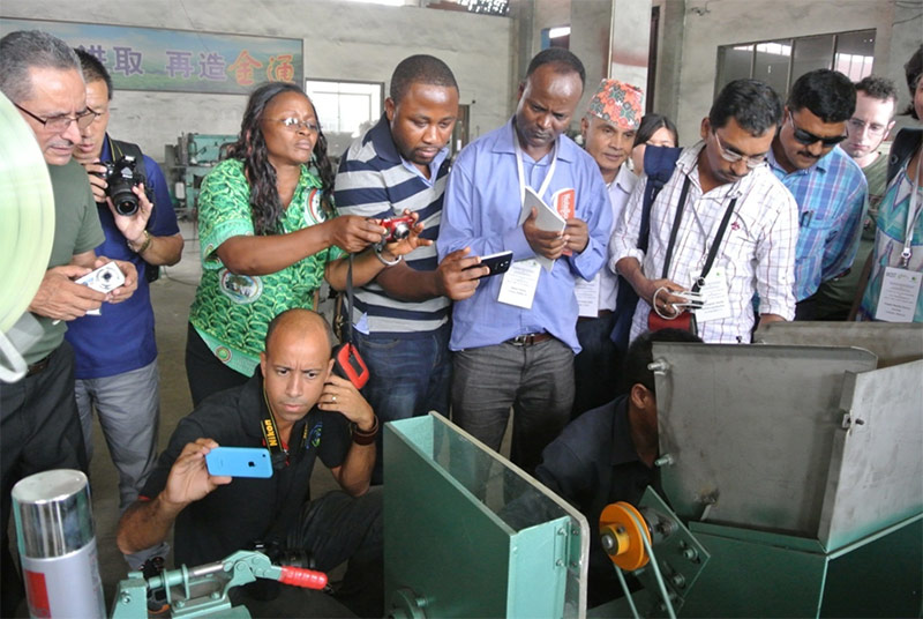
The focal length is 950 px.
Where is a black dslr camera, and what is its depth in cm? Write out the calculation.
Pixel: (122, 184)
Edges: (120, 159), (126, 215)
Span in pixels = √((126 - 120)² + (215 - 159)²) = 56 px
Physical span ≈ 13.6 cm
Distance from the camera = focal length · physical span / span in pixels = 950 · 13.6 / 56 = 230.7 cm
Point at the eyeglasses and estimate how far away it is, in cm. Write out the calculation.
Pixel: (62, 120)
Edges: (13, 104), (95, 119)
Span in pixels = √((95 - 13)² + (119 - 104)²) = 83 px
Physical span ≈ 15.6 cm
Distance from the camera = focal length · physical span / span in pixels = 950 · 15.6 / 83 = 178.6 cm
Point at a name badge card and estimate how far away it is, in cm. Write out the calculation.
Pixel: (714, 298)
Edges: (711, 319), (719, 269)
Span in pixels = √((719 - 711)² + (319 - 269)²) = 51 px
Physical span ≈ 13.0 cm
Distance from the camera = focal length · physical span / span in pixels = 950 · 13.0 / 51 = 242.2 cm
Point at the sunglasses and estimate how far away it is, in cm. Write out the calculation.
Pixel: (811, 136)
Edges: (792, 127), (838, 143)
Span in pixels = √((838 - 792)² + (143 - 127)²) = 49 px
Physical span ≈ 13.0 cm
Distance from the camera = focal length · physical span / span in pixels = 950 · 13.0 / 49 = 252.0 cm
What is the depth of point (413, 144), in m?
2.362
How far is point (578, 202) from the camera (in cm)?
255.1
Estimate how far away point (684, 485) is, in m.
1.729
